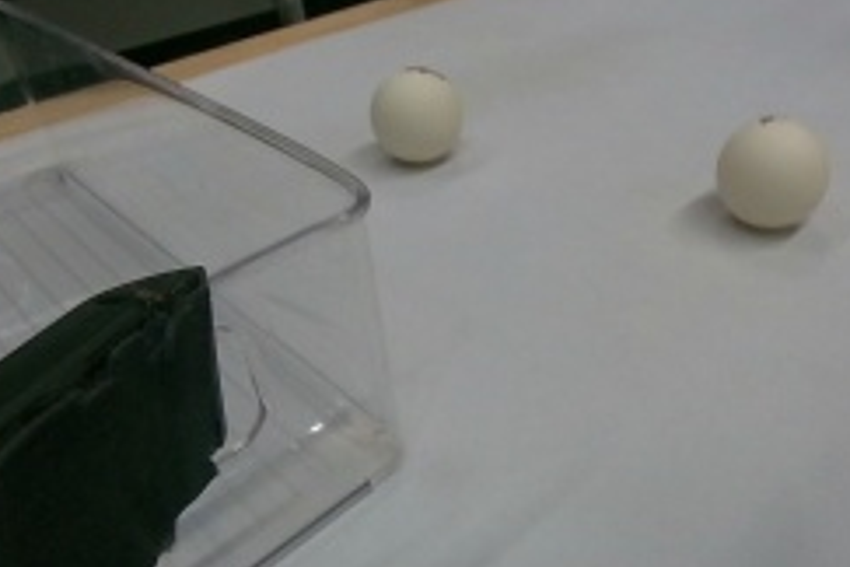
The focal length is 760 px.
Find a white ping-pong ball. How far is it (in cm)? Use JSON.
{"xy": [771, 159], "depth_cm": 26.0}
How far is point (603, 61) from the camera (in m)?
0.427
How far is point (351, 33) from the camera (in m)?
0.483
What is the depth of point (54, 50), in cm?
26.9
